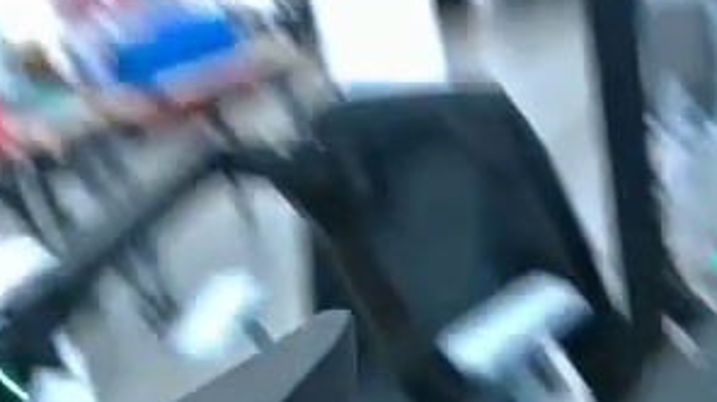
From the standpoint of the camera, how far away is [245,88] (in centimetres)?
408.1

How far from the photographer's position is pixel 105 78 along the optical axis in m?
3.822

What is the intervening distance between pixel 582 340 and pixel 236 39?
3048mm

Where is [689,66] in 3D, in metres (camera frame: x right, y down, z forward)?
(1.411, -0.575, 3.196)

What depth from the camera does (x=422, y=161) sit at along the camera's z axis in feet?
4.902

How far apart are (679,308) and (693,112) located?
2.839 m

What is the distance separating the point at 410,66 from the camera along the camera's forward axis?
4.303 m

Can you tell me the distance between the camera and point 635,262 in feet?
2.116

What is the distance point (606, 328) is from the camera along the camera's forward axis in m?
1.294

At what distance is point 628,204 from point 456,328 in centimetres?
85.7

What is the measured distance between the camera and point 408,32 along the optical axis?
426.3cm

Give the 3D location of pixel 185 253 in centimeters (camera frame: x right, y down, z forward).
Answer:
(-81.4, 25.3, 392.4)

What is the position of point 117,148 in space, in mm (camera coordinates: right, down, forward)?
(-1066, -233, 3720)

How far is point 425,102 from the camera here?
4.874 ft

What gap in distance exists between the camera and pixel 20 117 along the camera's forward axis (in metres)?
3.340
